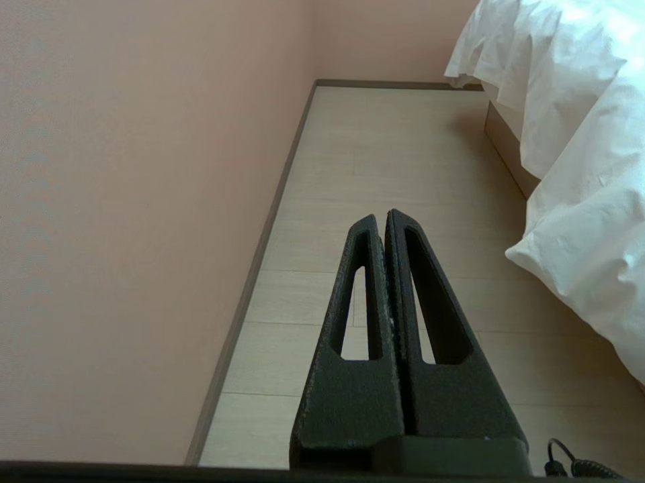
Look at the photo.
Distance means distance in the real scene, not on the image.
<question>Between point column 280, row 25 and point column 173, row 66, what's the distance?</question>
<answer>Roughly 901 mm</answer>
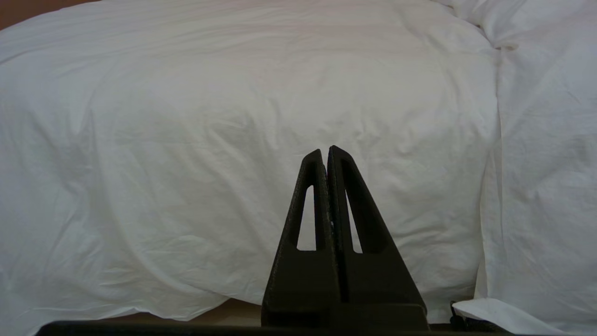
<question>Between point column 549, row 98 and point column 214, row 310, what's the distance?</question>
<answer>Roughly 665 mm</answer>
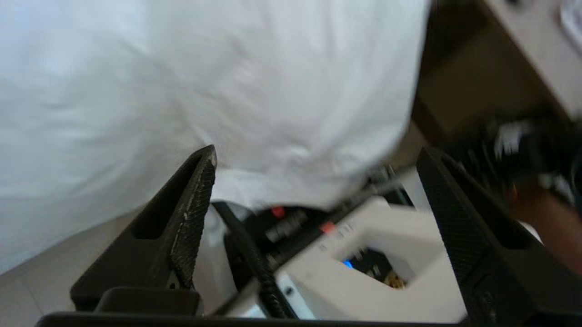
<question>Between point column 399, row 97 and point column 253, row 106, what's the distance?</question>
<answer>Roughly 240 mm</answer>
